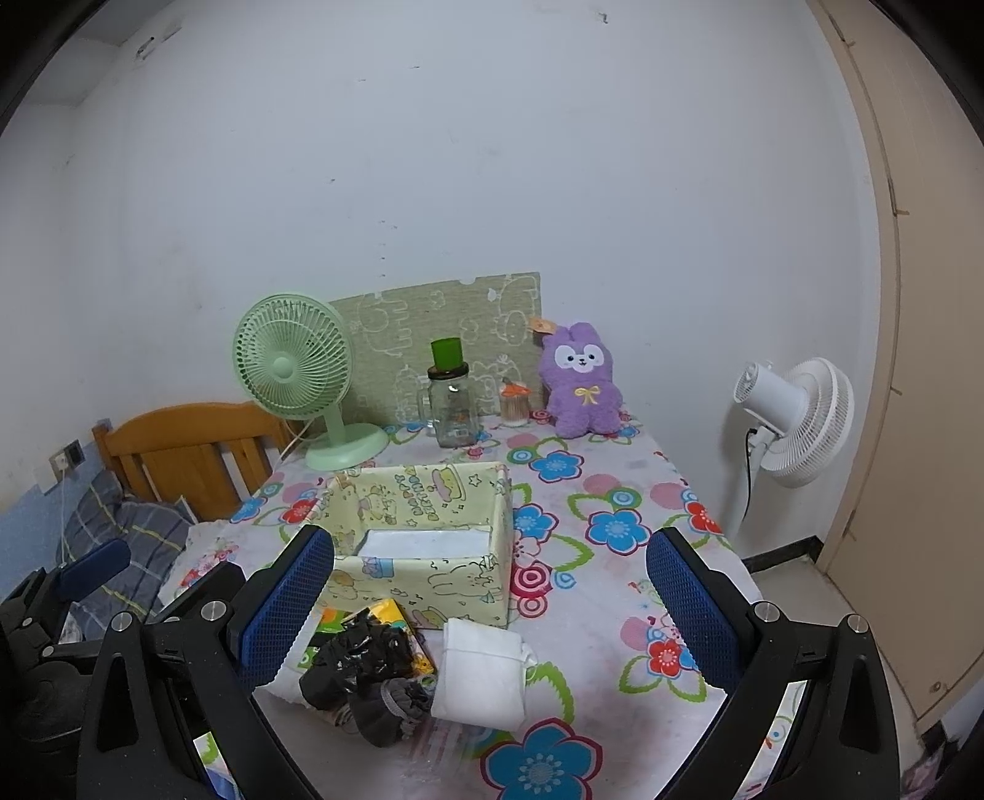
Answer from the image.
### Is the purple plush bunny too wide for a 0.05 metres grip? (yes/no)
yes

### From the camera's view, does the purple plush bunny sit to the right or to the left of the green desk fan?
right

